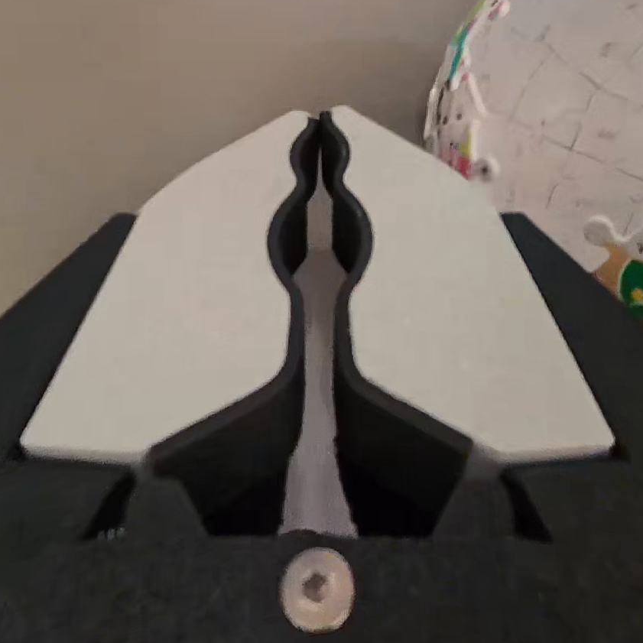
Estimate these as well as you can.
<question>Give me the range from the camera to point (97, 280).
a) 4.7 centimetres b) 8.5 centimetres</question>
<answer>b</answer>
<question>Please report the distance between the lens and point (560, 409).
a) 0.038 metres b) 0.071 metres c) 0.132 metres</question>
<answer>b</answer>
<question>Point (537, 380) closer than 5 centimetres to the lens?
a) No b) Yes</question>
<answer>a</answer>
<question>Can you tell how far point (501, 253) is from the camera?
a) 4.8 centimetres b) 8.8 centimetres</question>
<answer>b</answer>
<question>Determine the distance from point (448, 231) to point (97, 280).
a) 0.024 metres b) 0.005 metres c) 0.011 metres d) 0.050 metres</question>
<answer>d</answer>
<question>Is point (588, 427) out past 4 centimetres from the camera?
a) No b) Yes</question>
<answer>b</answer>
